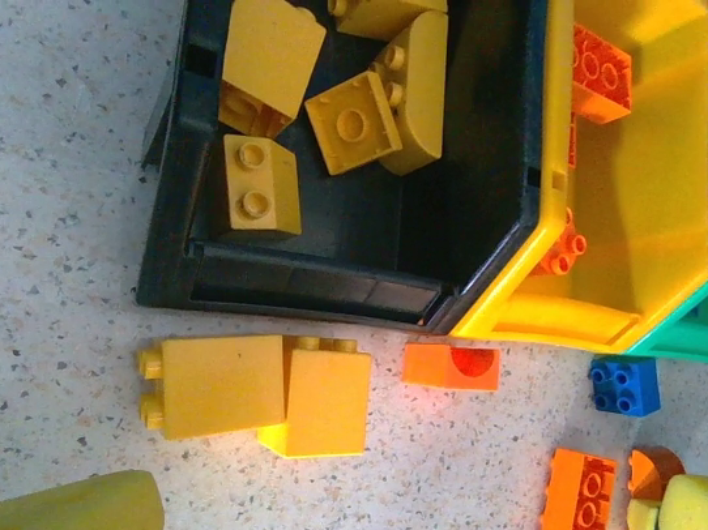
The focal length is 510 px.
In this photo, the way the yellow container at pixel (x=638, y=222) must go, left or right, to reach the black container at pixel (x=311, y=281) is left.
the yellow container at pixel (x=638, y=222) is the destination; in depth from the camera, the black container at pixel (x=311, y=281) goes farther
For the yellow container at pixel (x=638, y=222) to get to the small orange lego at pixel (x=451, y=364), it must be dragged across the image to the left.
